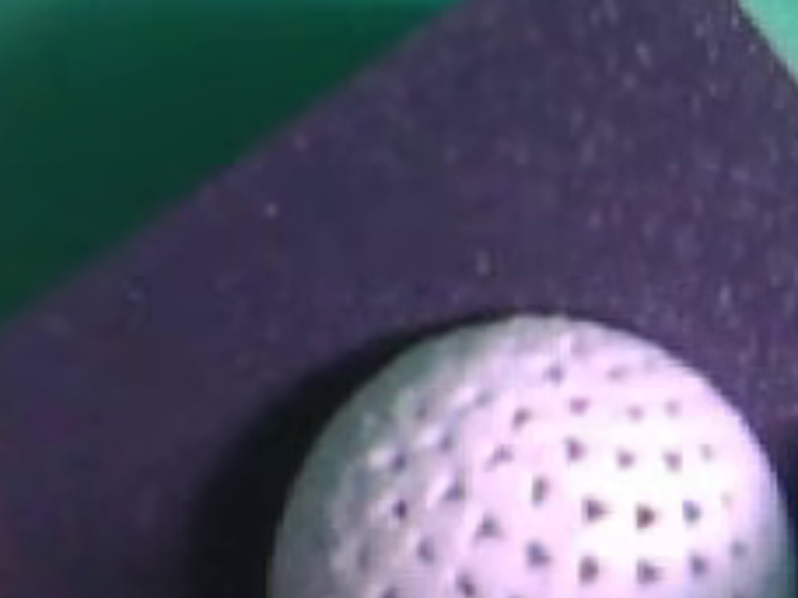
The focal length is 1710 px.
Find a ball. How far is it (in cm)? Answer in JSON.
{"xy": [537, 592], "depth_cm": 12.2}
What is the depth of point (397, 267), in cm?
13.9
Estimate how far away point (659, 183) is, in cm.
14.0
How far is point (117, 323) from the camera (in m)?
0.139
